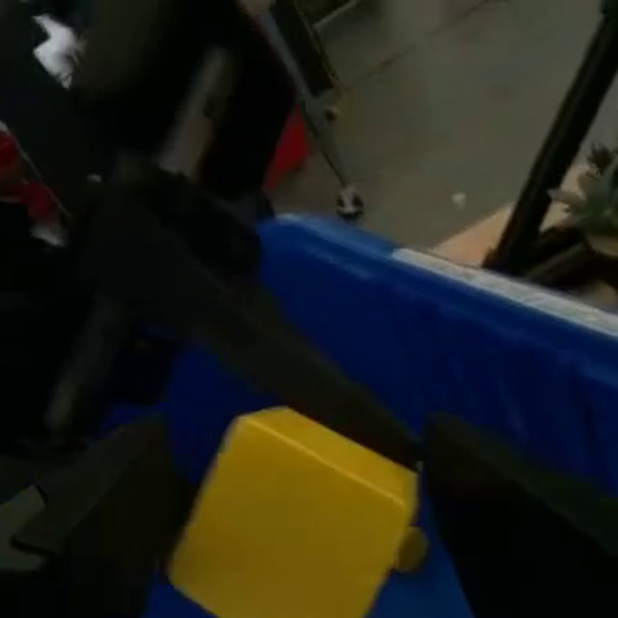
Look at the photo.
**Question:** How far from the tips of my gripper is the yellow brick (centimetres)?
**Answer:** 2.1 cm

